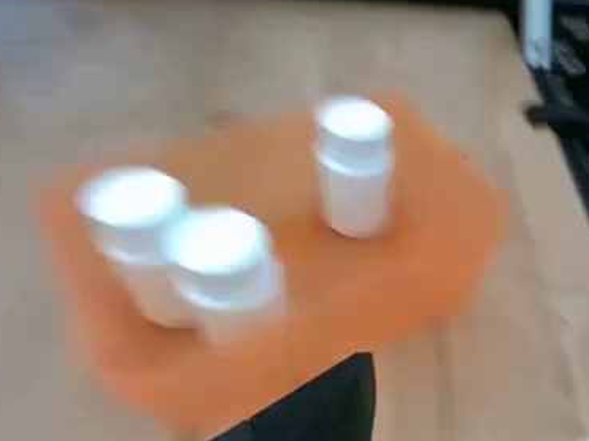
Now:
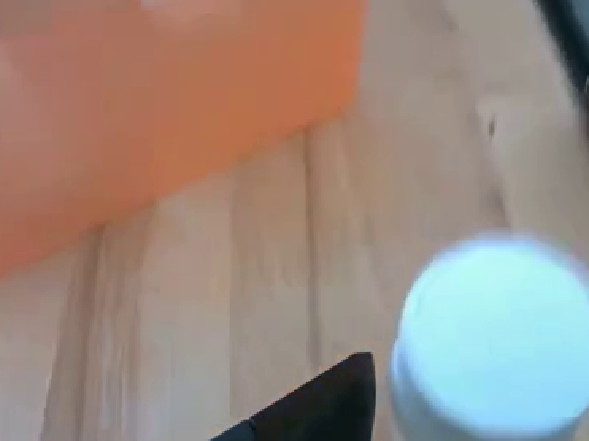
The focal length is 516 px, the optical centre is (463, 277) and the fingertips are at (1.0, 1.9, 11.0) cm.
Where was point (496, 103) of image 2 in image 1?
[564, 302]
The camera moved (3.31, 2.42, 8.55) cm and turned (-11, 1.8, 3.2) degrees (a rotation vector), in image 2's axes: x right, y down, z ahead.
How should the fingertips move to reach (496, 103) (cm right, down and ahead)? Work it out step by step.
Match in image 1: (564, 302)
Lens distortion: small
Without the rotation = (564, 302) rotated by (11, -1.8, -3.2) degrees = (547, 197)
Disparity in y = 197 - 103 = 94 px
Pixels from centre = 197 - 277 = -80 px
Depth = (focal length × move down - pixels from centre × move ahead) / disparity = (516 × 2.42 - (-80) × 8.55) / 94 = (1248.72 - (-684)) / 94 = 1932.72 / 94 = 20.6 cm
Right of the camera = (x - centre x) × depth / focal length = (496 - 463) × 20.6 / 516 = 1.3 cm
Down from the camera = (y - centre y) × depth / focal length = (103 - 277) × 20.6 / 516 = -6.9 cm
From the fingertips = (right, down, depth) - fingertips = (1.3, -6.9, 20.6) - (1.0, 1.9, 11.0) = (0.3, -8.8, 9.6) cm
Between the fingers? no
